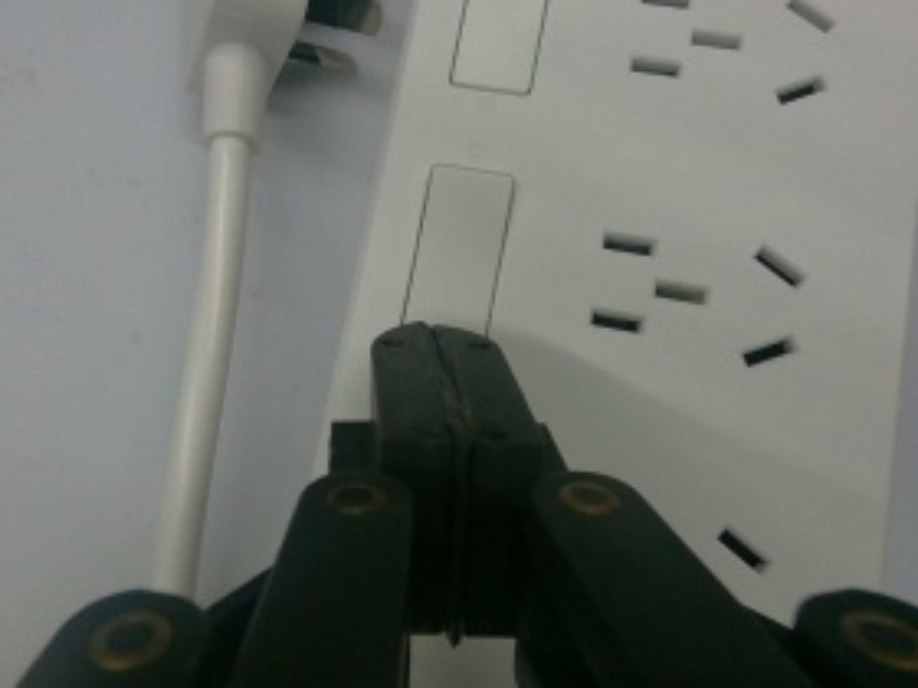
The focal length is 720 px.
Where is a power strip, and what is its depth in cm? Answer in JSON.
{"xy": [644, 208], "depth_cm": 11.3}
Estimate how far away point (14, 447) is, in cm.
14.3
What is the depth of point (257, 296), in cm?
14.3
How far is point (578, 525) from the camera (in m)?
0.07
